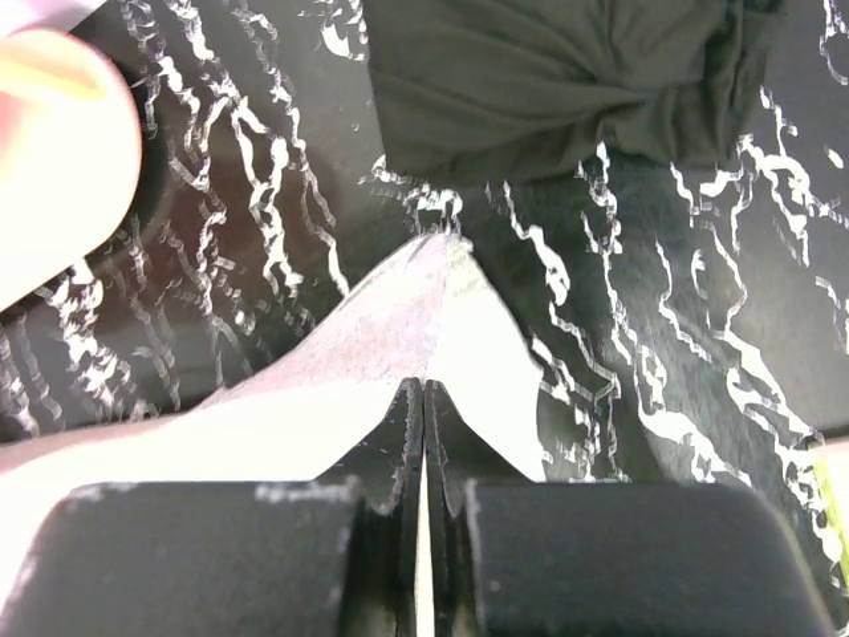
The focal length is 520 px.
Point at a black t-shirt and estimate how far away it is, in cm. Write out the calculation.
Location: (496, 89)
Edge pixels: (374, 92), (758, 92)
Span in the image = 758 - 374 = 384 px
Real span ≈ 22.8 cm
Distance = focal length · real span / span in the image = 520 · 22.8 / 384 = 30.9 cm
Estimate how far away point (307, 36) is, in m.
0.373
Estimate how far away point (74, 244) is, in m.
0.427
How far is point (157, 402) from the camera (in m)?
0.442
